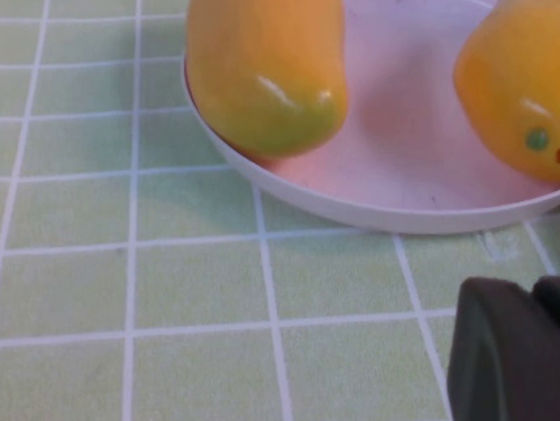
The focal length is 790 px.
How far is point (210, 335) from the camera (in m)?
0.26
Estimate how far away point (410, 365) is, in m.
0.25
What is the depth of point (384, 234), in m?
0.29
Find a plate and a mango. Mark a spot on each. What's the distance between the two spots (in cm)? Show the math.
Plate: pixel (405, 169), depth ≈ 31.3 cm
Mango: pixel (265, 15), depth ≈ 29.3 cm
Gap across the image ≈ 8.0 cm
Depth gap = 31.3 - 29.3 = 2.0 cm
Distance = √(gap across the image² + depth gap²) = √(8.0² + 2.0²) = 8.2 cm
